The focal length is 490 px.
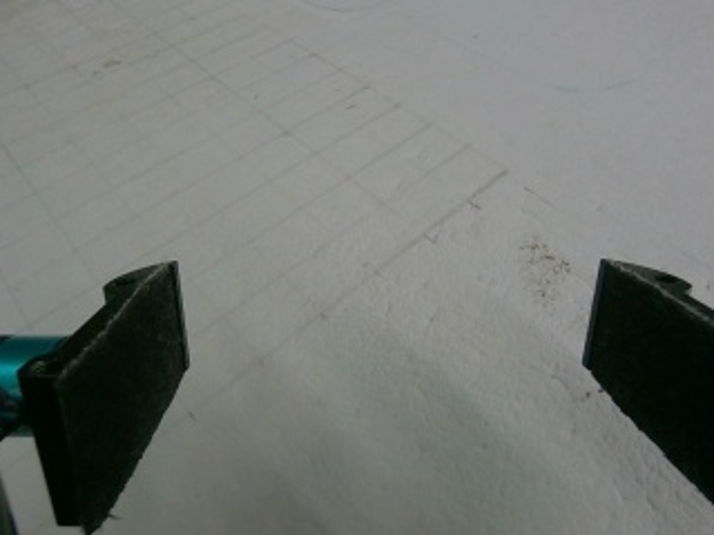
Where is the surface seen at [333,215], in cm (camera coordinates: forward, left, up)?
(17.8, 0.9, 1.9)

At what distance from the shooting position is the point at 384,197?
183mm

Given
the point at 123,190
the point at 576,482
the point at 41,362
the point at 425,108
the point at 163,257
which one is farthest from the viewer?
the point at 425,108

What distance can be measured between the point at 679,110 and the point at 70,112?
0.27 meters

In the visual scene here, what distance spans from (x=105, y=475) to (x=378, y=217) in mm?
127

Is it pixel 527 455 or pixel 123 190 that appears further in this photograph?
pixel 123 190

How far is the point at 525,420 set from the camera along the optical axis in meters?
0.13

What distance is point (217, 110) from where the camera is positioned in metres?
0.22

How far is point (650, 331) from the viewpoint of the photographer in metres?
0.08

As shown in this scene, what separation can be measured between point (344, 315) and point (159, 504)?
0.236 feet

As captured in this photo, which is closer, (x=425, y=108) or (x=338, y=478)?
(x=338, y=478)

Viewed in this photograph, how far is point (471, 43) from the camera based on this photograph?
0.25 m

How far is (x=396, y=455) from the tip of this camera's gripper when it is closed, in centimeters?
4.6

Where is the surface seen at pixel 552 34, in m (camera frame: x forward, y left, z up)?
(0.253, -0.100, 0.120)

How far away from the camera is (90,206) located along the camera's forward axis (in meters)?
0.18

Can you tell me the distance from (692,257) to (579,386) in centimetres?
6.8

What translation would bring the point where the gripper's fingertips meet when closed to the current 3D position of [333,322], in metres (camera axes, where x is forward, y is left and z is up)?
(0.038, 0.011, -0.011)

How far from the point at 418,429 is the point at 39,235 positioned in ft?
0.49

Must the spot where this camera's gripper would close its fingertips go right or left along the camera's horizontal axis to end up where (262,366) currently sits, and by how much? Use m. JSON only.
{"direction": "left", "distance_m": 0.031}

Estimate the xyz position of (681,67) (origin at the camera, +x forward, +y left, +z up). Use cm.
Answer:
(23.5, -15.3, 9.4)

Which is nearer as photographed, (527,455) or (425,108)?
(527,455)

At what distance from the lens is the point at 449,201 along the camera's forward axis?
182 mm

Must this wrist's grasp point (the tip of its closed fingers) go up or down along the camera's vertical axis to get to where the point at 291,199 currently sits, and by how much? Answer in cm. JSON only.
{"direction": "up", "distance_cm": 3.2}

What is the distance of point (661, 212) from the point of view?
0.18 metres

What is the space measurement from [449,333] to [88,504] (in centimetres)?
10.7

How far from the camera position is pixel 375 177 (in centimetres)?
19.0

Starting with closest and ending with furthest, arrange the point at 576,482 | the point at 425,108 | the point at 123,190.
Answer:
1. the point at 576,482
2. the point at 123,190
3. the point at 425,108
